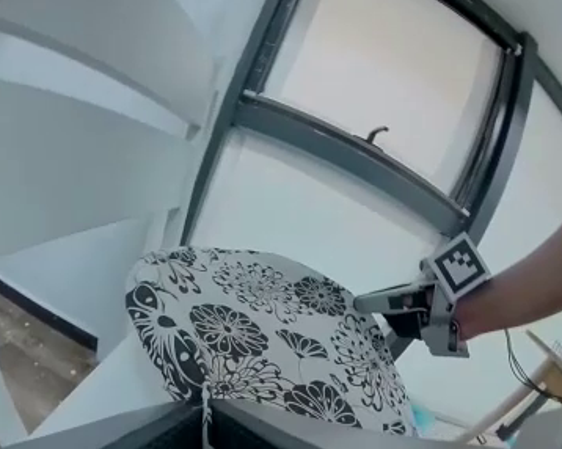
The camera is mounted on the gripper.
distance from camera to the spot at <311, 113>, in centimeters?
Roughly 78.4cm
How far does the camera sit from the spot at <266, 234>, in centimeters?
Roughly 85.1cm
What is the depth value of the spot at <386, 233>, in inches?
Roughly 34.2in
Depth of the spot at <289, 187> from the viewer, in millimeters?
Roughly 821mm
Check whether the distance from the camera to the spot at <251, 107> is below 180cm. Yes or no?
Yes
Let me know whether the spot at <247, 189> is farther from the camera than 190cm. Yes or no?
No
